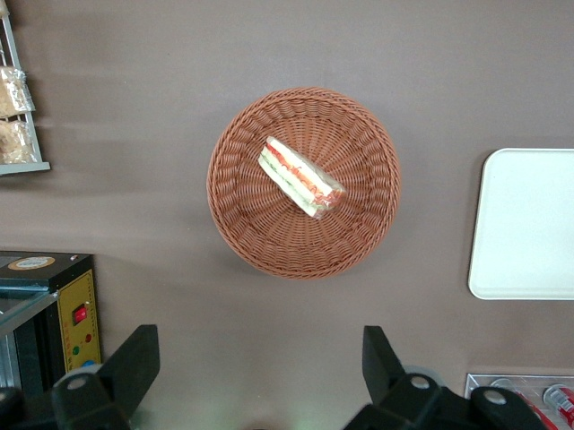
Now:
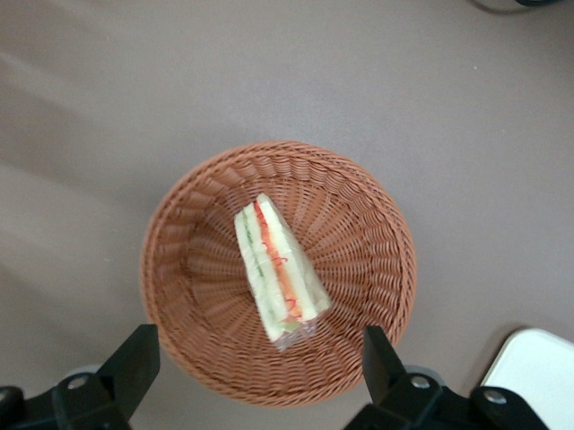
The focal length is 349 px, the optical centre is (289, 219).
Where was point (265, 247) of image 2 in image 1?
[284, 167]
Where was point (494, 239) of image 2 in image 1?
[444, 97]
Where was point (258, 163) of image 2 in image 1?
[257, 117]
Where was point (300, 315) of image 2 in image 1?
[322, 194]
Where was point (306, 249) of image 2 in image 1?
[314, 161]
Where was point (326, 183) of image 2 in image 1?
[307, 110]
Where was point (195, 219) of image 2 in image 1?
[233, 174]
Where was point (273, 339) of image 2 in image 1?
[312, 215]
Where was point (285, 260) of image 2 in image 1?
[300, 167]
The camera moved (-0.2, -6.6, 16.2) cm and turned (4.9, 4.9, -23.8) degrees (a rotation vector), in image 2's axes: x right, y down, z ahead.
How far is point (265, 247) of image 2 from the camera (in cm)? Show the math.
Match in image 1: (284, 167)
Lens distortion: small
With the camera's turn undone = (284, 167) rotated by (-4.9, -4.9, 23.8) degrees = (270, 193)
Disparity in y = 193 - 247 = -54 px
Pixels from centre = 193 - 219 = -26 px
Depth = (focal length * move down - pixels from centre * move ahead) / disparity = (349 * (-6.6) - (-26) * 16.2) / (-54) = (-2303.4 - (-421.2)) / (-54) = -1882.2 / (-54) = 34.9 cm
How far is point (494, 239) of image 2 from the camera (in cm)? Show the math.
Match in image 1: (444, 97)
Lens distortion: small
With the camera's turn undone = (444, 97) rotated by (-4.9, -4.9, 23.8) degrees = (436, 195)
Disparity in x = 436 - 494 = -58 px
Pixels from centre = 436 - 289 = 147 px
Depth = (focal length * move right - pixels from centre * move ahead) / disparity = (349 * (-0.2) - 147 * 16.2) / (-58) = (-69.8 - 2381.4) / (-58) = -2451.2 / (-58) = 42.3 cm
